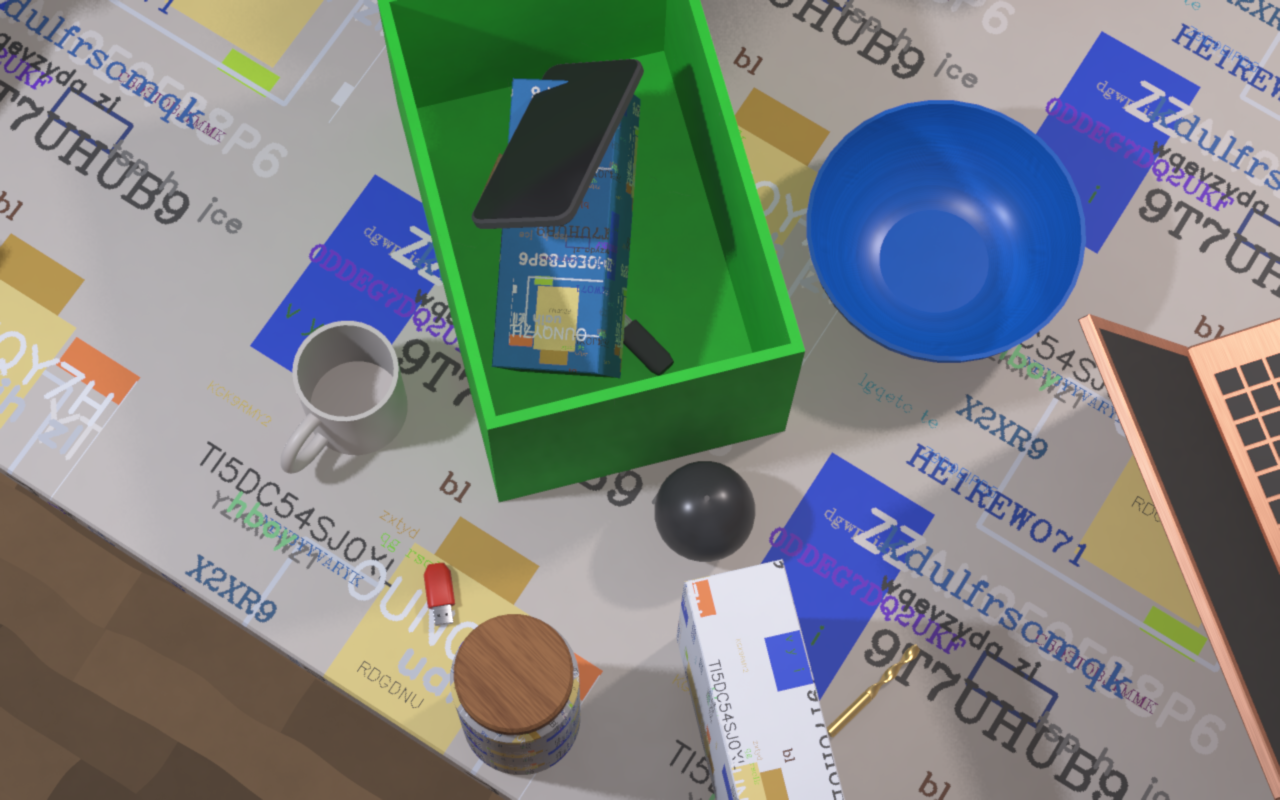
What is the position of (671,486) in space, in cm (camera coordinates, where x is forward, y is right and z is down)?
(156.6, 2.0, 5.6)

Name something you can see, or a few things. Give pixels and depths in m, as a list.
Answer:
- box (570, 268): 1.567 m
- plug (646, 347): 1.637 m

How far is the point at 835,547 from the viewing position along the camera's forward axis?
1.612 meters

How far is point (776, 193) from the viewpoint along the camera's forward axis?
1688mm

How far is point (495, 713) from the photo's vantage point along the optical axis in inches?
55.94

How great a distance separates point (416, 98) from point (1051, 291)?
1.506 feet

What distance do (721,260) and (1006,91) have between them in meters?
0.243

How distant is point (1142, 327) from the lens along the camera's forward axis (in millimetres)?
1663

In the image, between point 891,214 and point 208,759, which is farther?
point 208,759

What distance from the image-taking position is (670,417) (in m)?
1.533

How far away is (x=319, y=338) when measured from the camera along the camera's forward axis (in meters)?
1.577

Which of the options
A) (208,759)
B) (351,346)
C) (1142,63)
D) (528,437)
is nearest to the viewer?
(528,437)

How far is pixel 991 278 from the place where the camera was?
1.666 m

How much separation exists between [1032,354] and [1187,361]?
4.09 inches

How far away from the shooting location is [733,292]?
166.2 centimetres

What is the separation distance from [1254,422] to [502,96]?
56.7 centimetres

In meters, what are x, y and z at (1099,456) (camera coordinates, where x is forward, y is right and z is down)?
(1.634, 0.312, 0.038)

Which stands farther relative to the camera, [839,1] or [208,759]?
[208,759]
